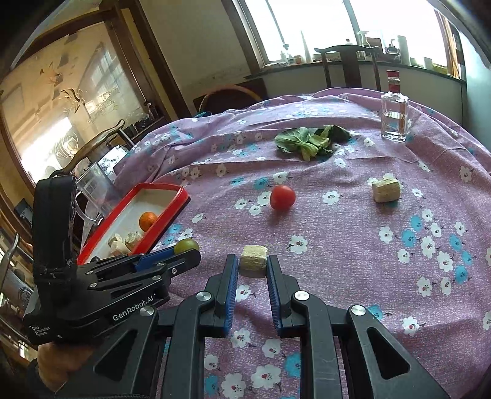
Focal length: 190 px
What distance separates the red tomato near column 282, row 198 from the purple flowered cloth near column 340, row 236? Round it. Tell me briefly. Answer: Around 8 cm, point to point.
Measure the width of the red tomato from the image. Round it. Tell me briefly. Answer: Looks like 3 cm.
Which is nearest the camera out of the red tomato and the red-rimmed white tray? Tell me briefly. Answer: The red tomato is nearer.
